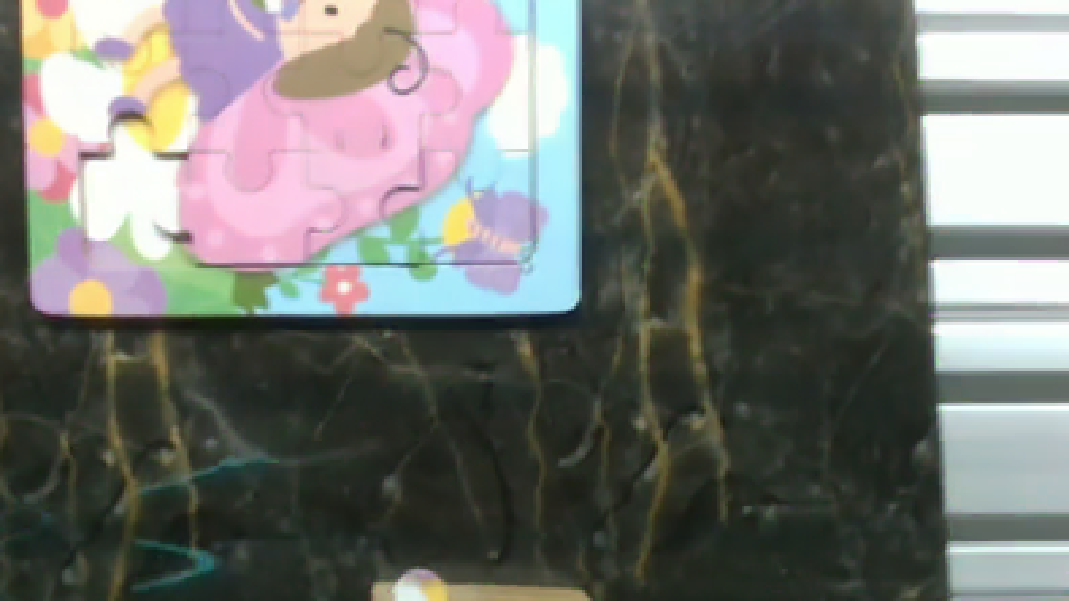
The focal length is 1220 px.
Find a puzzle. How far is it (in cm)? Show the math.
Location: (304, 142)
Opposite edges: (25, 142), (577, 142)
Apparent size = 577 - 25 = 552 px
Actual size ≈ 14.8 cm
Depth = focal length × actual size / apparent size = 1220 × 14.8 / 552 = 32.7 cm
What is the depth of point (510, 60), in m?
0.327
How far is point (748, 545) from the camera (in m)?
0.338
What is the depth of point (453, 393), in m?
0.335
